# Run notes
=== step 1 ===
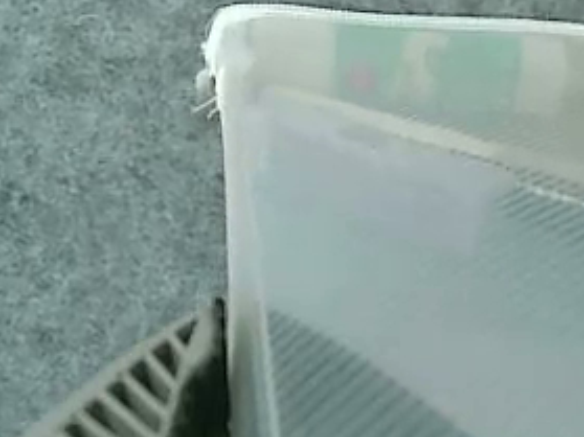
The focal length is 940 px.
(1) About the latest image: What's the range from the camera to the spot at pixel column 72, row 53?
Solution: 277 mm
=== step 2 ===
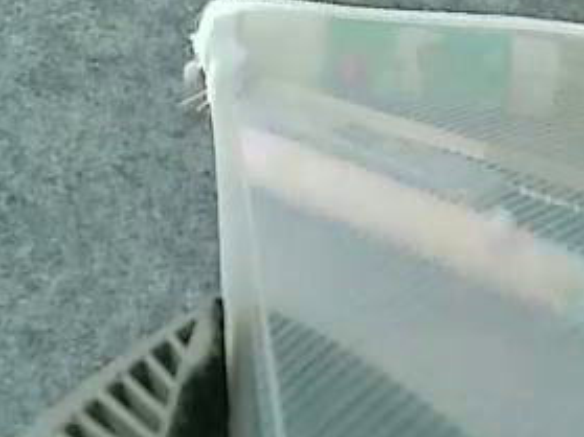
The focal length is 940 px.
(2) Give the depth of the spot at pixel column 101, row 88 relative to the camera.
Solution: 273 mm
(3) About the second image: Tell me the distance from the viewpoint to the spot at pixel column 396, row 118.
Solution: 252 mm
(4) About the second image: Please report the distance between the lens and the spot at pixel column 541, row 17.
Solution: 275 mm
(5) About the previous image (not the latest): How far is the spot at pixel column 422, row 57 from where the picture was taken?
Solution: 272 mm
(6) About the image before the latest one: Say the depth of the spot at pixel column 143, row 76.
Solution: 276 mm
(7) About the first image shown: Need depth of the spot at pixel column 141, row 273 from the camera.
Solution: 265 mm
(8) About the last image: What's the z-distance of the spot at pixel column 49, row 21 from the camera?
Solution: 277 mm
